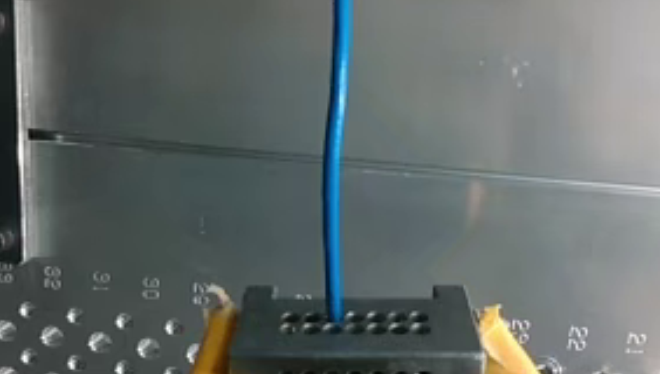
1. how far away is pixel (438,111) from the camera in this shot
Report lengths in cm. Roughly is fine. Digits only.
24
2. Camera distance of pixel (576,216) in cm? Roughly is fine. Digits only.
24
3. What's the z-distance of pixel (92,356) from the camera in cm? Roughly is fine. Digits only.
28
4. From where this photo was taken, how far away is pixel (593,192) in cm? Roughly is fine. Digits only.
24
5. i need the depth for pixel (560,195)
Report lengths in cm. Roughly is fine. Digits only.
24
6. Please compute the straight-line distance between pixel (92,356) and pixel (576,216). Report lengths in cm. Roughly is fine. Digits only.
19
